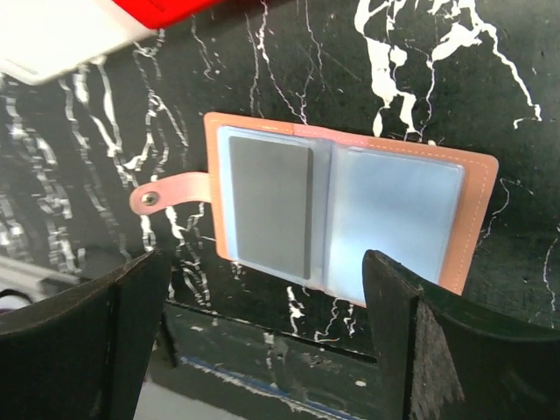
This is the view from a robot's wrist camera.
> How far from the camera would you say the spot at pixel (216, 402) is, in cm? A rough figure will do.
37cm
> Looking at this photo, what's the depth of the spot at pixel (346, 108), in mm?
191mm
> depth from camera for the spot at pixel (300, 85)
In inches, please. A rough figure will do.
8in
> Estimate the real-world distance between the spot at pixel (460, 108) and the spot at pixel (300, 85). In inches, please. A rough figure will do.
3in
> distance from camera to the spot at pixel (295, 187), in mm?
212mm
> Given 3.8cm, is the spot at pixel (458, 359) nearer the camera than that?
No
